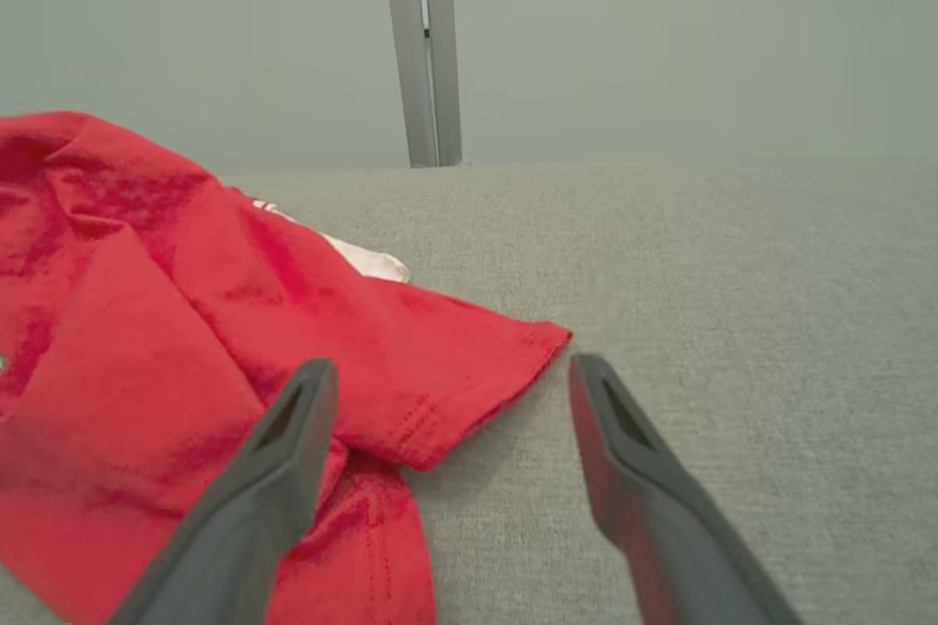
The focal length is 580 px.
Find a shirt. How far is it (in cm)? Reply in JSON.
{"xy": [148, 353], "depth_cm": 19.7}
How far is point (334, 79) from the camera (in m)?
0.729
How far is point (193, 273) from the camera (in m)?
0.246
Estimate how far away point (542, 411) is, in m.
0.223
